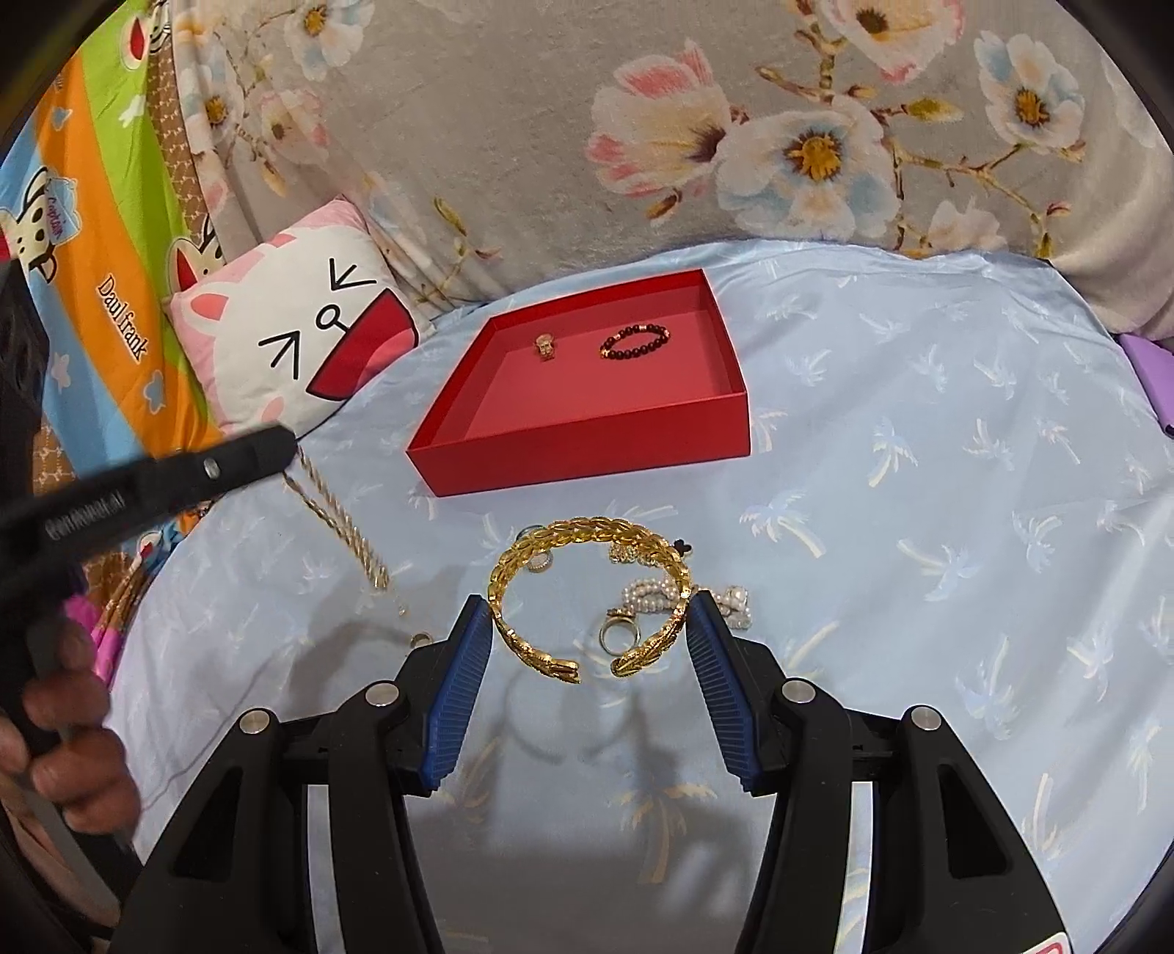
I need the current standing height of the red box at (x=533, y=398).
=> 4.7cm
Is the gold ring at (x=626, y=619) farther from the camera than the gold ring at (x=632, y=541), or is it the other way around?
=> the gold ring at (x=626, y=619)
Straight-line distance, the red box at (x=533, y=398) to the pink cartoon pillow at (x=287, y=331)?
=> 38.0cm
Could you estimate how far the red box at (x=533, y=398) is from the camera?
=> 41.2cm
